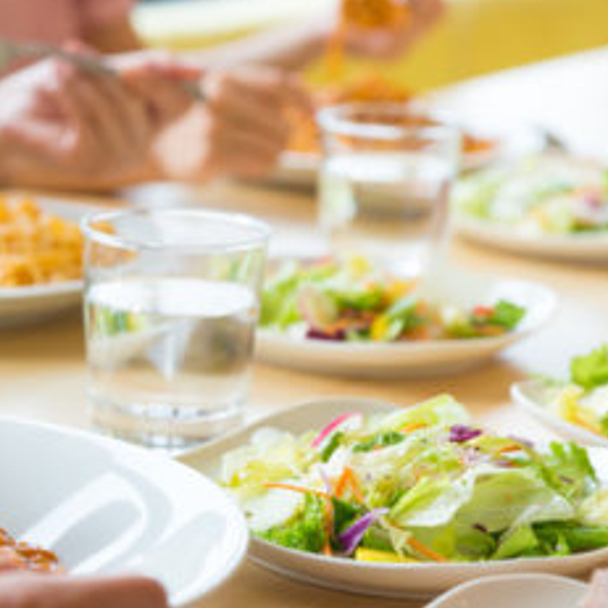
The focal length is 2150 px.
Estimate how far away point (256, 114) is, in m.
1.249
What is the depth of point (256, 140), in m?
1.256
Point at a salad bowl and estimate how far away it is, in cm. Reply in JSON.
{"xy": [454, 572], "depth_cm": 68.5}
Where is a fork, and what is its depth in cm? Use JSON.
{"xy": [19, 51], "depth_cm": 111.2}
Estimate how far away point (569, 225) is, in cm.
115.1
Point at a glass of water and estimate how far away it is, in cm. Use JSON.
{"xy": [169, 322], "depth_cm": 81.9}
